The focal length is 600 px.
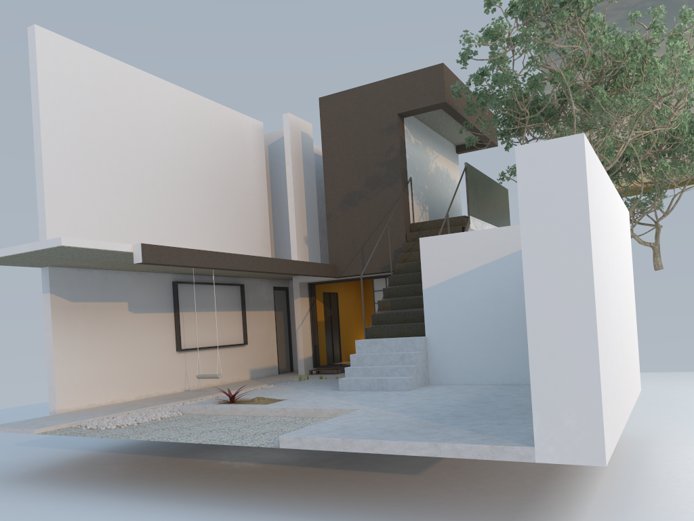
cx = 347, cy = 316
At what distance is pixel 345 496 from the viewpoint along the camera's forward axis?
6119 mm

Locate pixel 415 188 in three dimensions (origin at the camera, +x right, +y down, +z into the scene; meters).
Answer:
(1.39, -2.62, 12.18)

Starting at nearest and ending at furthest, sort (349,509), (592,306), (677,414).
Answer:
(592,306) → (349,509) → (677,414)

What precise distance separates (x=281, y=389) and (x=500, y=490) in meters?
4.61

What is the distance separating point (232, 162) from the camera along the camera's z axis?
12710 millimetres

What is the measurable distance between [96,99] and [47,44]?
102cm

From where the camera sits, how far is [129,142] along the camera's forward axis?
33.9ft

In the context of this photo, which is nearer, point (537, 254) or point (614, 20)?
point (537, 254)

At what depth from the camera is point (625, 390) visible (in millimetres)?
5837

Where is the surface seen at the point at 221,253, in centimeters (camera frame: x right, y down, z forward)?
(-194, -99, 930)

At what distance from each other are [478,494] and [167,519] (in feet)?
9.91

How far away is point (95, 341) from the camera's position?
31.1 feet

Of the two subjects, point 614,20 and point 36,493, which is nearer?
point 36,493

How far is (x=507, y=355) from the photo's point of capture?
8548 millimetres

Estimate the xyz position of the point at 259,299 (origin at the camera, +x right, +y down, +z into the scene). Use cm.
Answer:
(-193, -39, 1327)

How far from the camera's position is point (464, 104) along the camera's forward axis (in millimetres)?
12164

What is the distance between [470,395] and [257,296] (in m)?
6.78

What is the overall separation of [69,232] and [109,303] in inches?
50.4

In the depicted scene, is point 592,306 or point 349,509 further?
point 349,509

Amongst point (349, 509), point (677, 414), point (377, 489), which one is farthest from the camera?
point (677, 414)

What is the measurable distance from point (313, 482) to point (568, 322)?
3612 millimetres

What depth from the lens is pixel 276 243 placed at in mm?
14458

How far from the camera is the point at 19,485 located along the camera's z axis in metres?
7.47
